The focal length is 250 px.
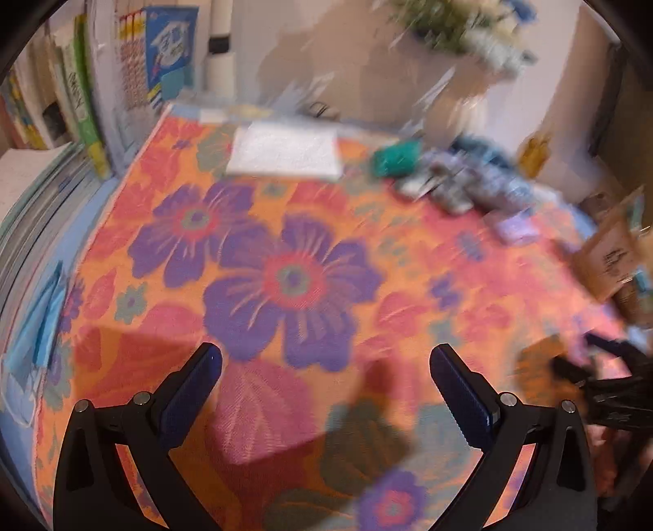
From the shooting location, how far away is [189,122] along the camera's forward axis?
23.3 cm

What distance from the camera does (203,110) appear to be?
0.803 ft

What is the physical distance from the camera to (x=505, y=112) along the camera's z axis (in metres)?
0.314

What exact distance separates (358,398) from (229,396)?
0.213 feet

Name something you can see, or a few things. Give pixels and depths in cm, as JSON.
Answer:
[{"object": "green pouch", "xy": [398, 157], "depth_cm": 22.4}, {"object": "white cloth", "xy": [286, 151], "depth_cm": 23.1}, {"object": "lilac packet", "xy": [516, 229], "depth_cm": 20.3}]

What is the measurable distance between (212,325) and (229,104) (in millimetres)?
301

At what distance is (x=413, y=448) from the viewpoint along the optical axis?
0.101 metres

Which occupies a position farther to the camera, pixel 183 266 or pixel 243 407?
pixel 183 266

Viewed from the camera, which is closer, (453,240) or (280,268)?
(280,268)

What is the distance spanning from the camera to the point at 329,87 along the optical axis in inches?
12.77

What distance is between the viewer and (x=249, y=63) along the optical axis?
0.280 metres

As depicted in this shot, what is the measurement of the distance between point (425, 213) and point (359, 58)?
285 mm

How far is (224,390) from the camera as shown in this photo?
10.8 centimetres

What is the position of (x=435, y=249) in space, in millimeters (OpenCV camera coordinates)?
(90, -18, 189)

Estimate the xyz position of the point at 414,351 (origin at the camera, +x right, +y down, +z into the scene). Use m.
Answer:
(0.053, 0.047, 0.136)

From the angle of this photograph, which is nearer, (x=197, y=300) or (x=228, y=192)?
(x=197, y=300)

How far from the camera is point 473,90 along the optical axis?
22.2 cm

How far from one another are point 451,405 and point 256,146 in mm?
264
